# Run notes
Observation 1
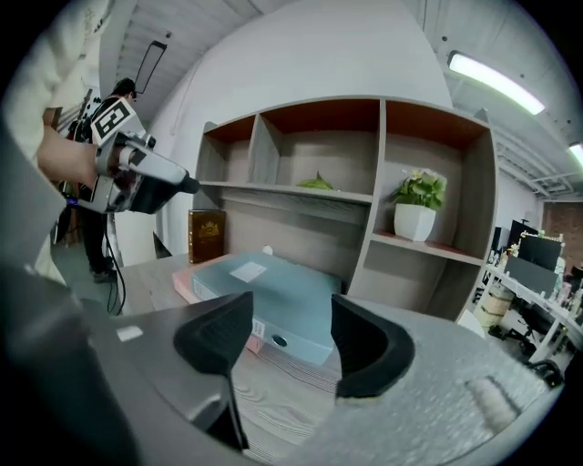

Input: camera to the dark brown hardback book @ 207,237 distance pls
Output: It's about 53.4cm away.
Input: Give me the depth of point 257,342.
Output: Estimated at 21.9cm.
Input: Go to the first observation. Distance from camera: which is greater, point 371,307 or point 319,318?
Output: Point 319,318 is more distant.
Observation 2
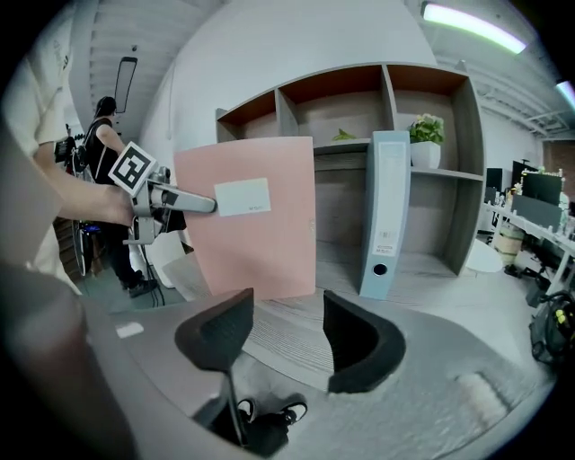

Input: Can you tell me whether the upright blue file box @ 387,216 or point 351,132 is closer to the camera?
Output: The upright blue file box @ 387,216 is closer.
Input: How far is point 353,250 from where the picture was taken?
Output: 45.5cm from the camera.
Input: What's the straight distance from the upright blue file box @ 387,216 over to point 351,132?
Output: Approximately 34.3cm.
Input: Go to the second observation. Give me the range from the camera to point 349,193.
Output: 44.5cm, roughly.
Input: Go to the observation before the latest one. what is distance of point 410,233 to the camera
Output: Close to 21.8cm.
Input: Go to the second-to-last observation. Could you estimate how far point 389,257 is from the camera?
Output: Approximately 31.8cm.
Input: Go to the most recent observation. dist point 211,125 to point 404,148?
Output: Best guess: 96.6cm.
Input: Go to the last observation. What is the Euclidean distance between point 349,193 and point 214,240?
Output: About 43.3cm, straight-line.
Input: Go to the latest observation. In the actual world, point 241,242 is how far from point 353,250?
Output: Around 39.2cm, point to point.
